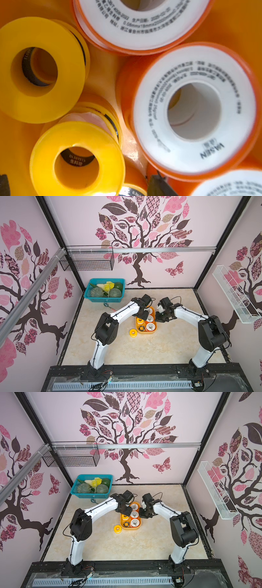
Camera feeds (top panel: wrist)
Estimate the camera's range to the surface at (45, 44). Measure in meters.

0.104 m

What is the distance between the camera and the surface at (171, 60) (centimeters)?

11.5 cm

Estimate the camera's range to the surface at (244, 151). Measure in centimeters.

13.3 cm

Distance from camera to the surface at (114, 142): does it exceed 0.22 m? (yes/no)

no

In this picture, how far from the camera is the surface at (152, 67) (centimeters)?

11.3 cm

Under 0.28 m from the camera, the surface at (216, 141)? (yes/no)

yes

